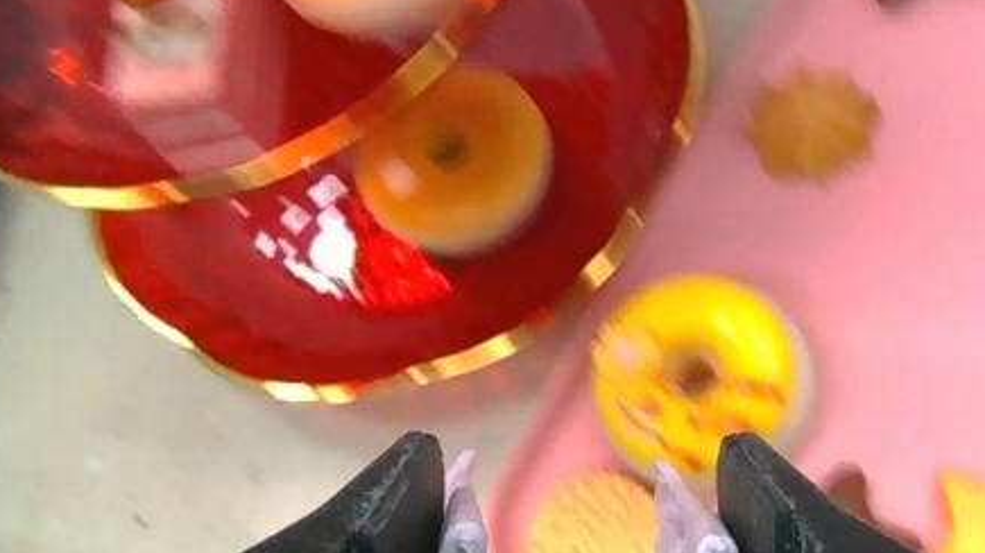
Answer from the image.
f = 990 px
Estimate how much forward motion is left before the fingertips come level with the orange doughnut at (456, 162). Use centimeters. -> 17.9 cm.
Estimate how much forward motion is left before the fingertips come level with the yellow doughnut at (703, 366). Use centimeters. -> 10.6 cm.
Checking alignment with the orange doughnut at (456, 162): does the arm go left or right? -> Left.
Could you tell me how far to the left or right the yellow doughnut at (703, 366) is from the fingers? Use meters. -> 0.036 m to the right.
